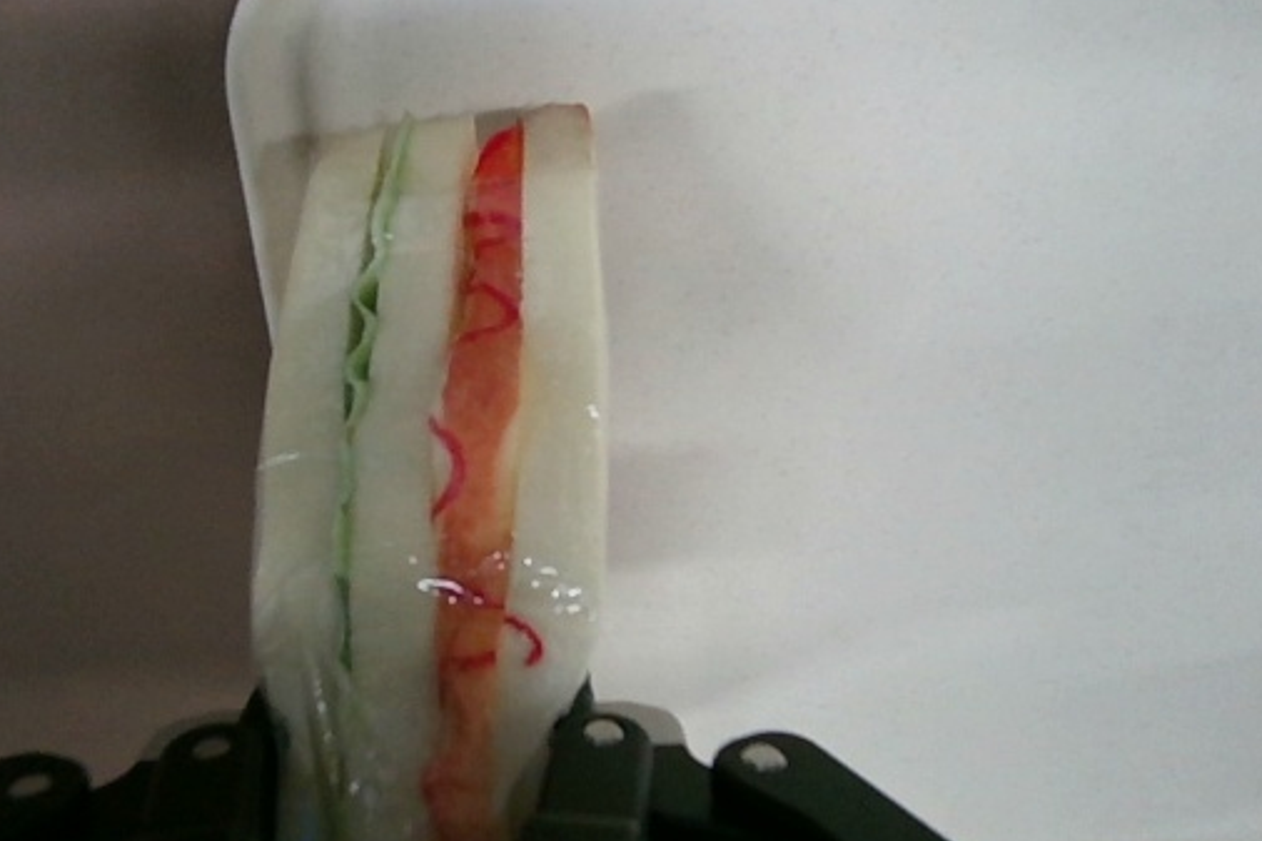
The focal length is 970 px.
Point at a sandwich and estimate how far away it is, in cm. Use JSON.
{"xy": [427, 460], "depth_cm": 12.0}
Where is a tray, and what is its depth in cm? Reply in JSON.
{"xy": [961, 338], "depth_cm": 20.1}
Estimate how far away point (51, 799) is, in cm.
9.6
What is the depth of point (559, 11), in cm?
17.6
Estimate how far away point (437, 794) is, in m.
0.107
